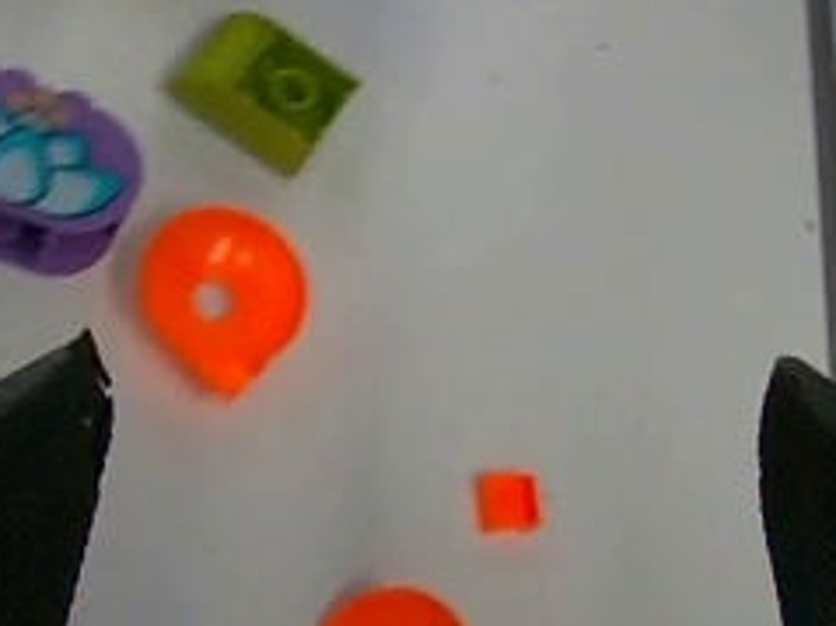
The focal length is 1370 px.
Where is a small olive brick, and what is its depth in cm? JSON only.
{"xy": [267, 89], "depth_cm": 40.5}
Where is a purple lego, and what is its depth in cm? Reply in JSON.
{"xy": [12, 173], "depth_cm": 34.8}
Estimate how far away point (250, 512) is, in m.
0.369
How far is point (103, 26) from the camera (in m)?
0.414
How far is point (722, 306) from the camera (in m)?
0.475
